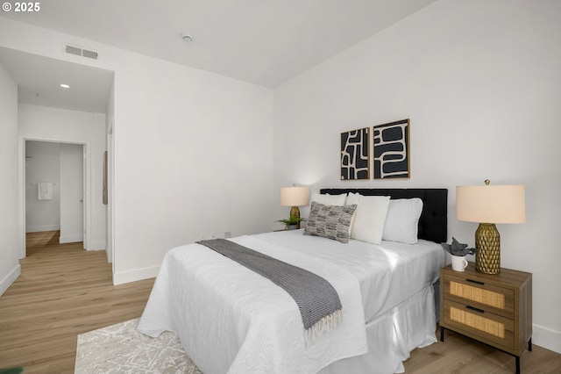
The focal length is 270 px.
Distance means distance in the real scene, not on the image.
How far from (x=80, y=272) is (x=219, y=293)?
354 cm

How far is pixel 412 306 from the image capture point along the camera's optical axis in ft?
6.84

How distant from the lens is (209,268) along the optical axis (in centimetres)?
181

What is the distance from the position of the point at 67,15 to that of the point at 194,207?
101 inches

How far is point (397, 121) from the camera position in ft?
9.47

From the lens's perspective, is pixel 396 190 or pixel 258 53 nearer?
pixel 396 190

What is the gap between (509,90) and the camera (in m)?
2.15

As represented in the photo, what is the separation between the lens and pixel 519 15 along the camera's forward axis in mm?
2100

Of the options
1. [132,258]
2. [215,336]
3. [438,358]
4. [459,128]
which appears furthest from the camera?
[132,258]

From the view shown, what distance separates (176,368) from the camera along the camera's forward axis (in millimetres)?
1850

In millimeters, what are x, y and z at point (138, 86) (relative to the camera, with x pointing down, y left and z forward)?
(-1314, 1865, 3549)

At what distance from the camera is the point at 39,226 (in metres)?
7.23

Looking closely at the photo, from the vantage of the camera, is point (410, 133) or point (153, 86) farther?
point (153, 86)

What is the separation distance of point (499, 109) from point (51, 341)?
409 centimetres

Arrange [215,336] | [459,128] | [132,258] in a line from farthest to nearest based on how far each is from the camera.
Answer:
[132,258] > [459,128] > [215,336]

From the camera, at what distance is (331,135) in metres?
3.71

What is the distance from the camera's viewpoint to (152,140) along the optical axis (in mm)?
3664

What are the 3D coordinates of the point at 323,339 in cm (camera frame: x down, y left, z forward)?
(81, -23, 144)

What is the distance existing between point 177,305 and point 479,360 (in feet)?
7.28

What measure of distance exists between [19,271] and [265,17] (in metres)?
4.64

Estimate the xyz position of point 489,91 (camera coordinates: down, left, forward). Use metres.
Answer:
(-0.79, -1.74, 2.26)

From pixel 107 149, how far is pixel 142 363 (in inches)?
155

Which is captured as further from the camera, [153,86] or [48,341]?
[153,86]
